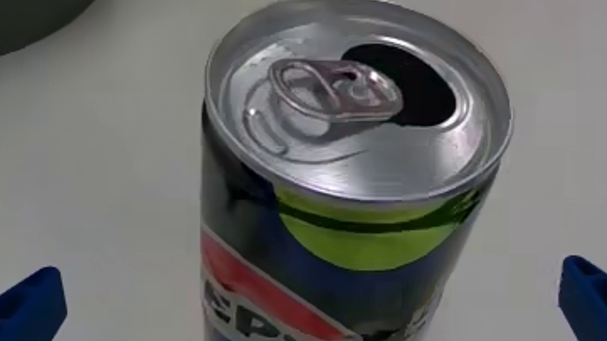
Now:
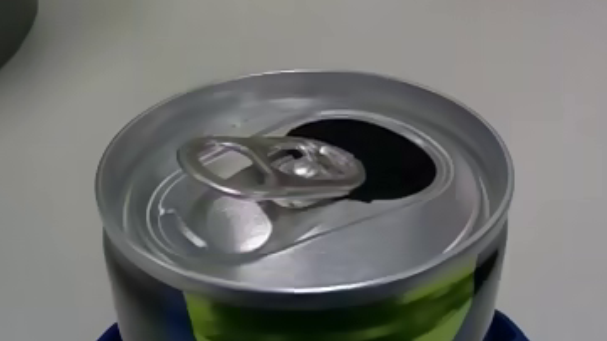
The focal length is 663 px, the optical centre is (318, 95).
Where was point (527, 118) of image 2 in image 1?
[551, 64]
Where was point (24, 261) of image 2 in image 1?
[119, 165]
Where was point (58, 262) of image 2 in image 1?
[147, 167]
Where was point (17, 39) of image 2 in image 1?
out of view
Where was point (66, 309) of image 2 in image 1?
[158, 203]
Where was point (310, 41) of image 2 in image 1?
out of view
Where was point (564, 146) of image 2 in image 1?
[584, 89]
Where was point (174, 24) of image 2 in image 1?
out of view
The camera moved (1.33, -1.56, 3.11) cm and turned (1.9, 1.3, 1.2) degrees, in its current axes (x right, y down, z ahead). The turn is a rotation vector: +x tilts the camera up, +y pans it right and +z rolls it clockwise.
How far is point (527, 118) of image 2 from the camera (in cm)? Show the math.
Match in image 1: (551, 64)
Lens distortion: small
Without the rotation = (551, 64) rotated by (-1.9, -1.3, -1.2) degrees = (534, 81)
Parallax in y = 81 − 118 = -37 px
Pixels from centre = 81 − 95 = -14 px
Depth = (focal length × move down − pixels from centre × move ahead) ÷ parallax = (663 × (-1.56) − (-14) × 3.11) ÷ (-37) = (-1034.28 − (-43.54)) ÷ (-37) = -990.74 ÷ (-37) = 26.8 cm
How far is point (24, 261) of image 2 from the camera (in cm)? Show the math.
Match in image 1: (119, 165)
Lens distortion: small
Without the rotation = (119, 165) rotated by (-1.9, -1.3, -1.2) degrees = (103, 192)
Parallax in x = 103 − 24 = 79 px
Pixels from centre = 103 − 318 = -215 px
Depth = (focal length × move right − pixels from centre × move ahead) ÷ parallax = (663 × 1.33 − (-215) × 3.11) ÷ 79 = (881.79 − (-668.65)) ÷ 79 = 1550.44 ÷ 79 = 19.6 cm
